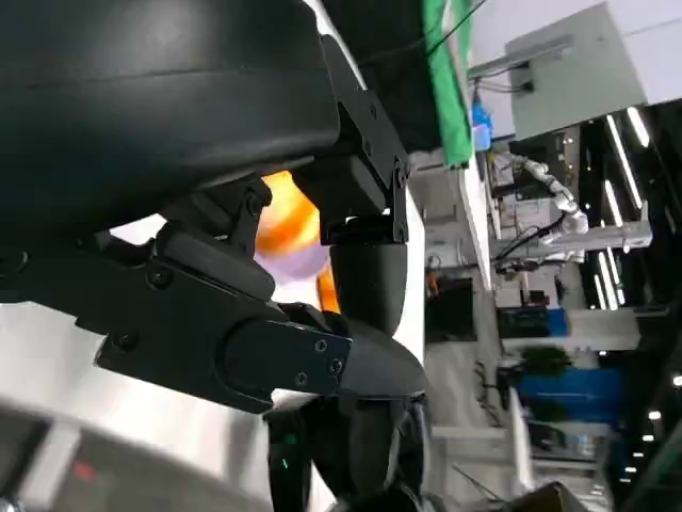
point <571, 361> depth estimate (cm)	445
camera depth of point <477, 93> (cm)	157
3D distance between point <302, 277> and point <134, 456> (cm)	18
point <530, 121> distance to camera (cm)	135
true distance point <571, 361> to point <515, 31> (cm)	365
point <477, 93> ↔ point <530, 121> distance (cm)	29
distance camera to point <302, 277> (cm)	35
